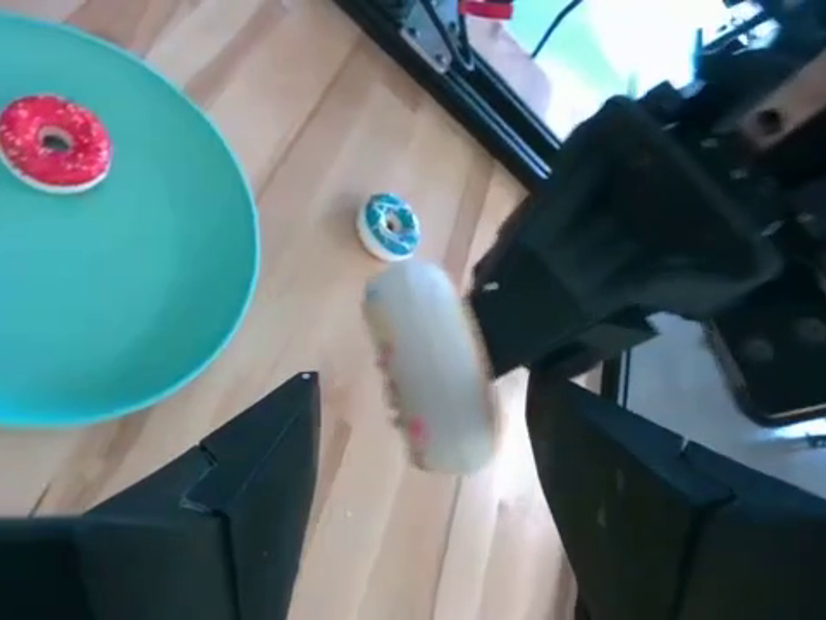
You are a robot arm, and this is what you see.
In the plane normal to the approach direction, the tool must move to align with the donut at <54, 147> by 167 mm left and 35 mm up.
The axial distance from the jaws to the donut at <54, 147> is 180 mm.
